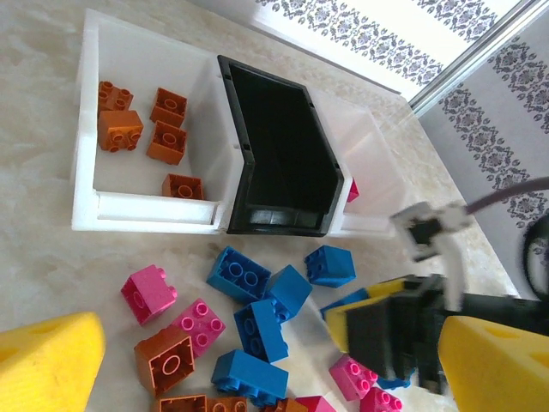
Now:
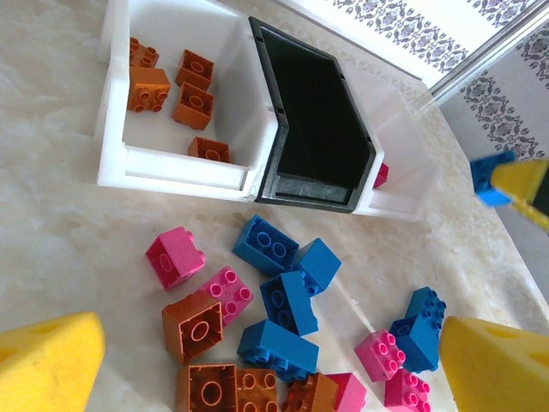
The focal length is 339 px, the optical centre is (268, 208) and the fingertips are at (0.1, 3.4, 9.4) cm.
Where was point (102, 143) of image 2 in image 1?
[74, 191]
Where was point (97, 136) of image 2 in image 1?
[72, 181]
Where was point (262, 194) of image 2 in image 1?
[232, 226]
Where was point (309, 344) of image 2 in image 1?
[278, 370]
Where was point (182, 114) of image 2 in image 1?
[156, 151]
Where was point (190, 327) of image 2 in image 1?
[160, 362]
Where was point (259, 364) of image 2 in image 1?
[231, 392]
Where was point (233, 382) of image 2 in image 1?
out of view
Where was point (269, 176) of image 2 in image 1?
[239, 209]
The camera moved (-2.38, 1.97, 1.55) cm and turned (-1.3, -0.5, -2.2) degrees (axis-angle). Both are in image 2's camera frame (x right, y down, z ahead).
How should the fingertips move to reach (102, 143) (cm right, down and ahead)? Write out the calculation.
Match in image 1: (74, 191)
Lens distortion: small
With the camera's turn undone = (74, 191) rotated by (1.3, 0.5, 2.2) degrees = (79, 176)
Parallax in y = 176 - 143 = 33 px
Pixels from centre = 176 - 208 = -32 px
Depth = (focal length * move down - pixels from centre * move ahead) / parallax = (339 * 1.97 - (-32) * 1.55) / 33 = (667.83 - (-49.6)) / 33 = 717.43 / 33 = 21.7 cm
Right of the camera = (x - centre x) * depth / focal length = (102 - 268) * 21.7 / 339 = -10.6 cm
Down from the camera = (y - centre y) * depth / focal length = (143 - 208) * 21.7 / 339 = -4.2 cm
Offset = (right, down, depth) - fingertips = (-10.6, -4.2, 21.7) - (0.1, 3.4, 9.4) = (-10.7, -7.6, 12.3) cm
Between the fingers? no
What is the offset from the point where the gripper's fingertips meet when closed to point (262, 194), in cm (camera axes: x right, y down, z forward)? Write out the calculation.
Match in image 1: (232, 226)
Lens distortion: small
With the camera's turn undone = (232, 226) rotated by (1.3, 0.5, 2.2) degrees = (235, 217)
Parallax in x = 235 - 262 = -27 px
Pixels from centre = 235 - 268 = -33 px
Depth = (focal length * move right - pixels from centre * move ahead) / parallax = (339 * (-2.38) - (-33) * 1.55) / (-27) = (-806.82 - (-51.15)) / (-27) = -755.67 / (-27) = 28.0 cm
Right of the camera = (x - centre x) * depth / focal length = (262 - 268) * 28.0 / 339 = -0.5 cm
Down from the camera = (y - centre y) * depth / focal length = (194 - 208) * 28.0 / 339 = -1.2 cm
Offset = (right, down, depth) - fingertips = (-0.5, -1.2, 28.0) - (0.1, 3.4, 9.4) = (-0.6, -4.6, 18.6) cm
Between the fingers? no
